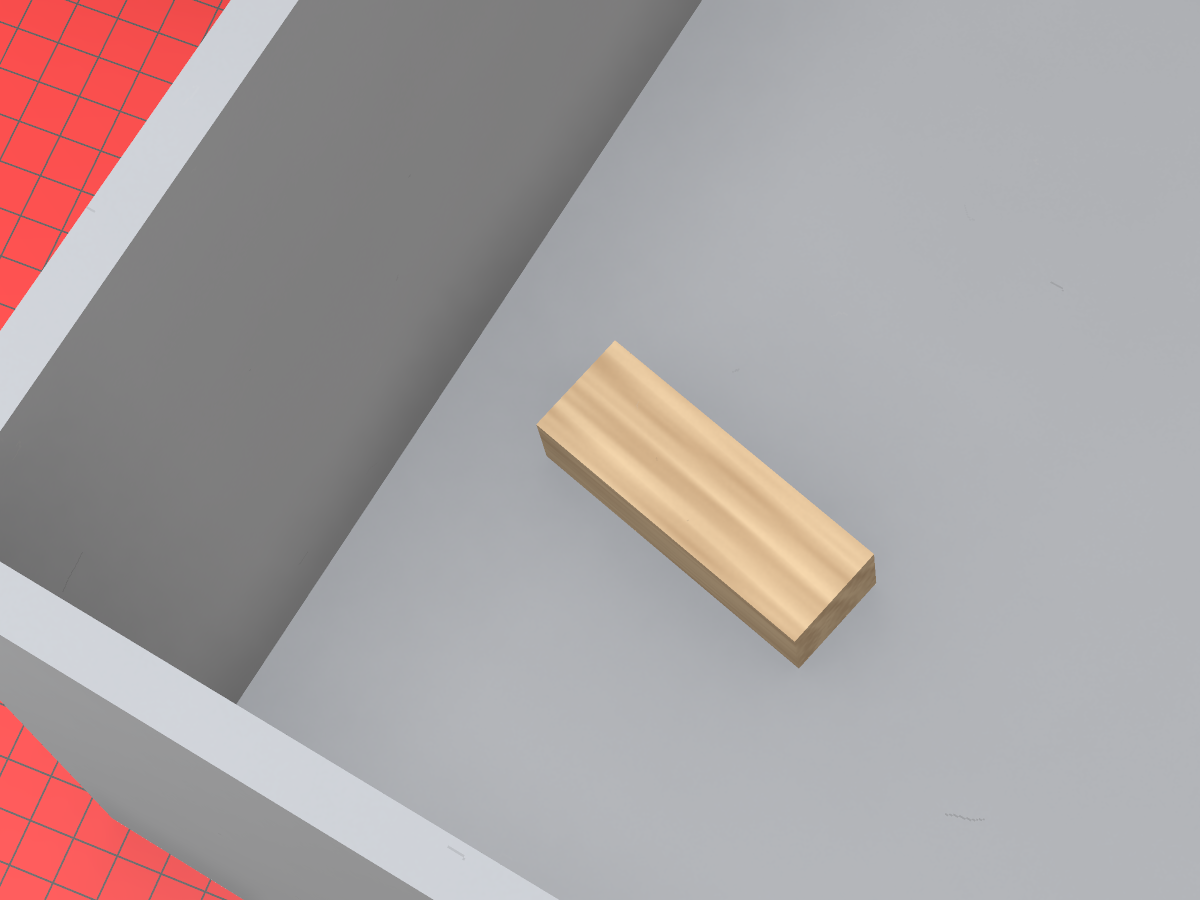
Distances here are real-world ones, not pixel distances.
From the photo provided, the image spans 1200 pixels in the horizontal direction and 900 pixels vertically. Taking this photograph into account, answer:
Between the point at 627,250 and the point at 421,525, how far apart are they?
6.5 centimetres

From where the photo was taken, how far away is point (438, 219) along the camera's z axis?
0.649 m

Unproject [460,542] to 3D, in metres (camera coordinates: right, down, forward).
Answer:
(-0.026, 0.017, 0.692)

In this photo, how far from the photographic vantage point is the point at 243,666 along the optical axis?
0.678 meters

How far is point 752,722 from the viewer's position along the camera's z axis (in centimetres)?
67.6

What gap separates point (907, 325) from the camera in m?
0.697

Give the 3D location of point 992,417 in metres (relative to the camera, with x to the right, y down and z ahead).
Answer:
(0.072, -0.006, 0.690)

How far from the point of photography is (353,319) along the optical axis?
0.636 meters

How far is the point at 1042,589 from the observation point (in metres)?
0.679

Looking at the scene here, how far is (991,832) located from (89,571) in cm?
17.6

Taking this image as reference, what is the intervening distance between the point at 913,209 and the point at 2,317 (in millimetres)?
174

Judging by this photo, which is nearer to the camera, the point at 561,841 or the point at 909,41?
the point at 561,841

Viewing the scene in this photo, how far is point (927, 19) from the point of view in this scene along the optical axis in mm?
716

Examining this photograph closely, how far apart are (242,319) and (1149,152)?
19.9cm

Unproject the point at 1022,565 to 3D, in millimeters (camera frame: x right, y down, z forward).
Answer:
(76, 21, 681)

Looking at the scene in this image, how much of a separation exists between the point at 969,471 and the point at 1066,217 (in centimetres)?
5.3

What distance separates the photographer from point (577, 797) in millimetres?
674

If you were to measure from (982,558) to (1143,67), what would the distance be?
3.99 inches

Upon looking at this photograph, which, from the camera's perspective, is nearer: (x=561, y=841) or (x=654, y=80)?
(x=561, y=841)

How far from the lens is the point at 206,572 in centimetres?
63.5
